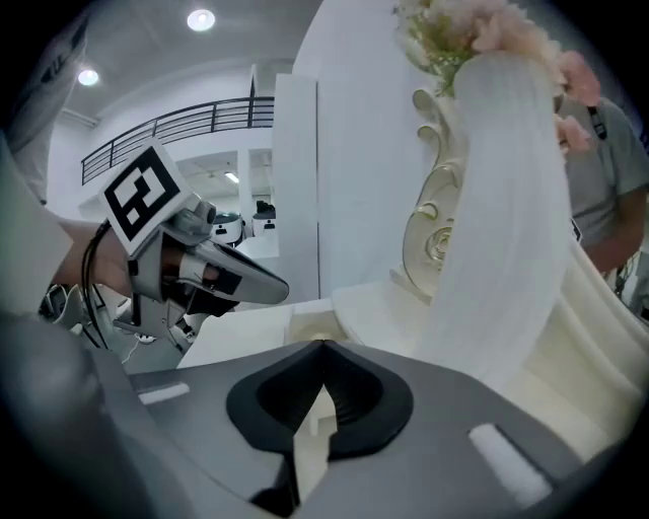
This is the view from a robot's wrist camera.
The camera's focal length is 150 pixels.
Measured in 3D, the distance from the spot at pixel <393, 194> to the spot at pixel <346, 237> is 27.2 centimeters.
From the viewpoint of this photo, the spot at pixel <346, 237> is 55.6 centimeters away.
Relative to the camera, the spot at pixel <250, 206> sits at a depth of 280.6 centimeters.
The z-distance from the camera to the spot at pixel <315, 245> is 94.8 centimeters.
